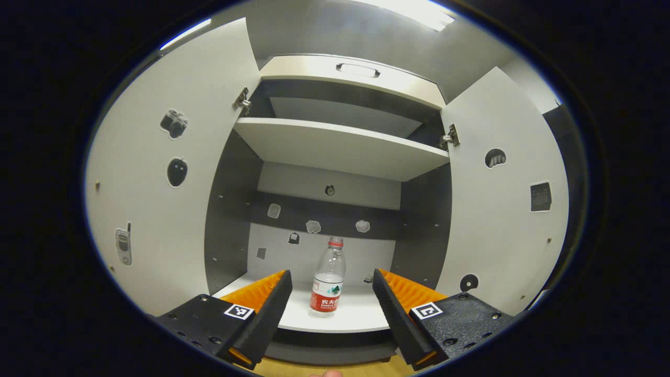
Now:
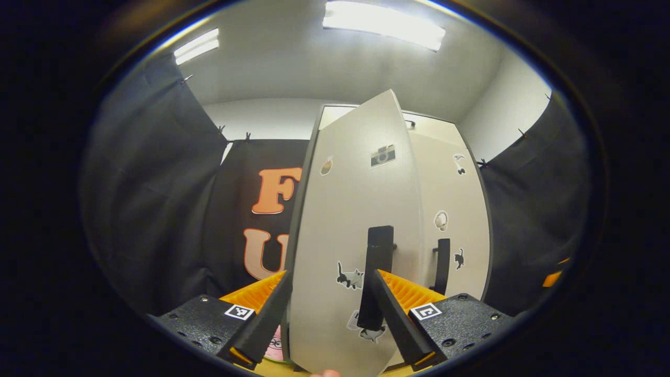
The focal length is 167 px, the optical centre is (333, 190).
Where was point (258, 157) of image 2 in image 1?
hidden
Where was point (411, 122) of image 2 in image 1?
[376, 70]
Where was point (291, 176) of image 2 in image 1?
hidden
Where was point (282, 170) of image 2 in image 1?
hidden
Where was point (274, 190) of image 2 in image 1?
hidden
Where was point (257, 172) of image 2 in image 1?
hidden
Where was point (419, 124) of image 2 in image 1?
[386, 74]
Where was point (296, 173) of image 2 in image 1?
hidden
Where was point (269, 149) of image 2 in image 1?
hidden
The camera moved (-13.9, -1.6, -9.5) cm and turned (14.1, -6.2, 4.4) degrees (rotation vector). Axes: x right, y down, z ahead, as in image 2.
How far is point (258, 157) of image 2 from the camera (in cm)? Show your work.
In image 1: hidden, so can't triangulate
Estimated depth ≈ 93.7 cm
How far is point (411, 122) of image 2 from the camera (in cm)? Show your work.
In image 1: (376, 70)
Lens distortion: too large to triangulate
Estimated depth ≈ 48.2 cm
